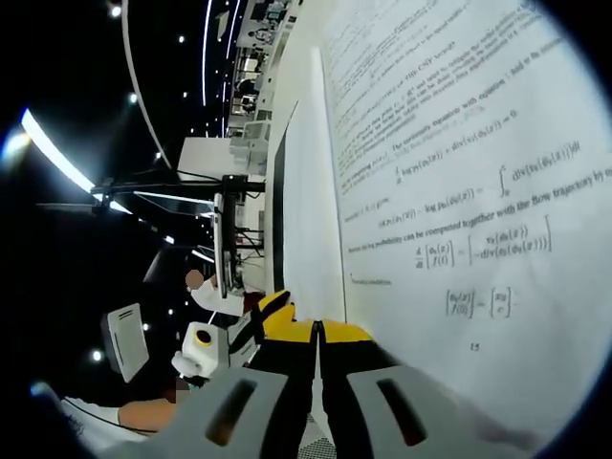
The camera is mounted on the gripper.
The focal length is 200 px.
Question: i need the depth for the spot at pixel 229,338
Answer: ~25.5 centimeters.

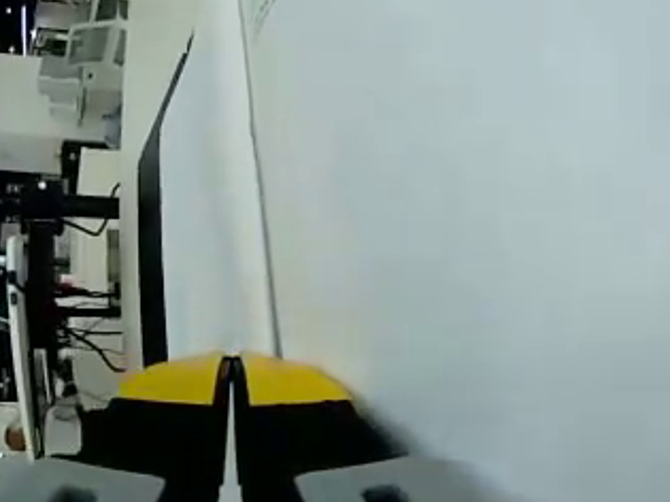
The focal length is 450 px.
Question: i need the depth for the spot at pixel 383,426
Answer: ~8.7 centimeters.

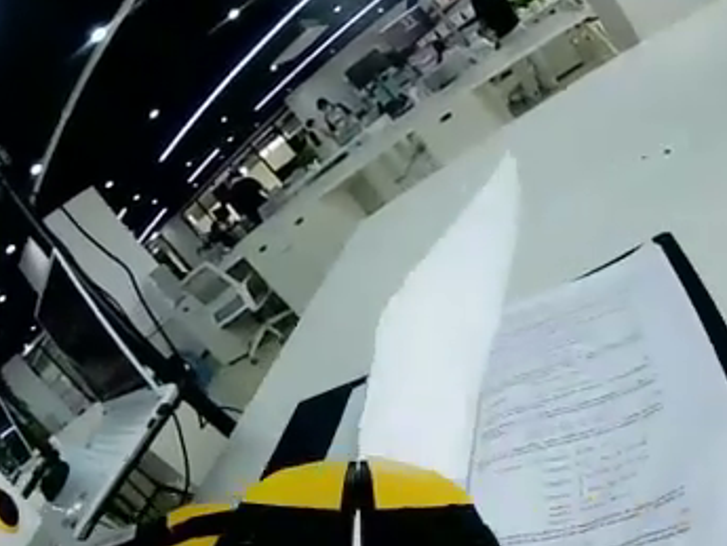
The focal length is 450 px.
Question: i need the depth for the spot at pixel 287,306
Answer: ~335.8 centimeters.

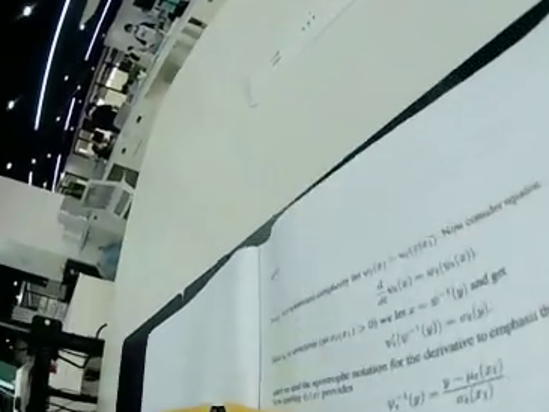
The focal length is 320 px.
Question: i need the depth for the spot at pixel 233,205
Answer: ~21.1 centimeters.

